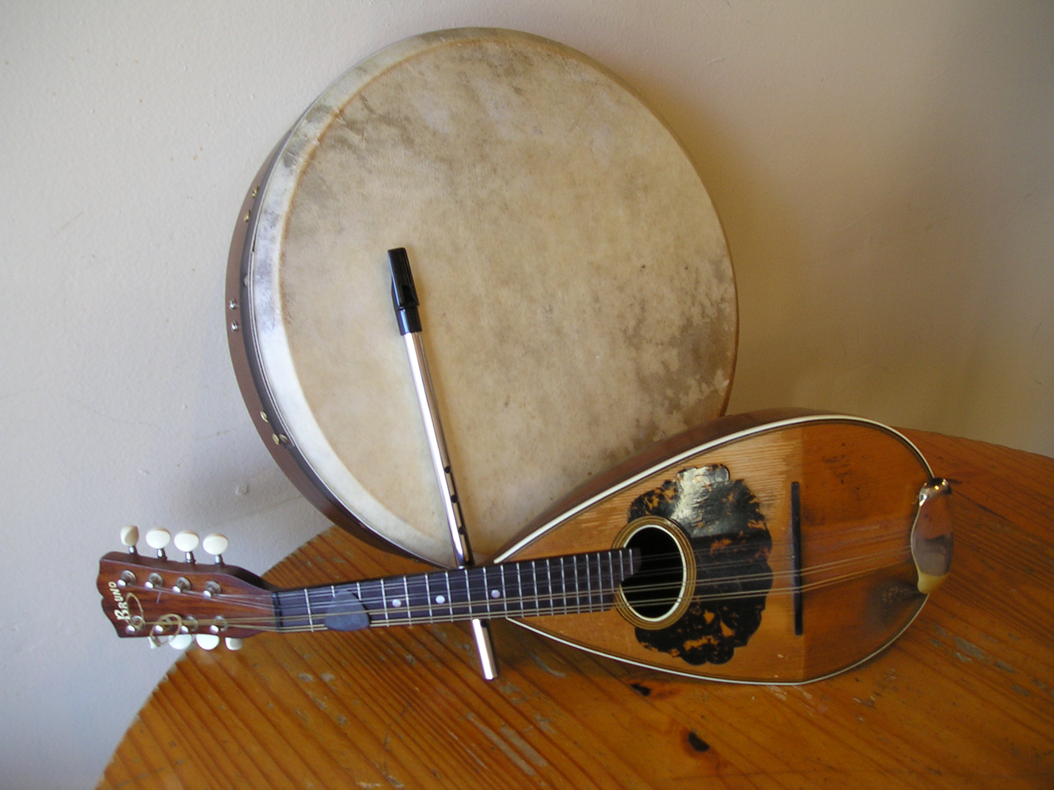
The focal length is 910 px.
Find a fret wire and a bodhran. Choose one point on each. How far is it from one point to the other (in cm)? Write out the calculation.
Fret wire: at (563, 585), depth ≈ 60.6 cm
Bodhran: at (493, 273), depth ≈ 63.8 cm
Gap in the image plane ≈ 21.7 cm
Depth gap = 63.8 − 60.6 = 3.2 cm
Straight-line distance = √(gap in the image plane² + depth gap²) = √(21.7² + 3.2²) = 21.9 cm
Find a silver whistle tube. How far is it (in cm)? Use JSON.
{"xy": [435, 437], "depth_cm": 60.3}
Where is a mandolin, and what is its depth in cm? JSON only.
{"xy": [642, 561], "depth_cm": 64.1}
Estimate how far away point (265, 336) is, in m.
0.57
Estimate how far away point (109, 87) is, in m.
0.61
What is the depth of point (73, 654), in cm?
69.6
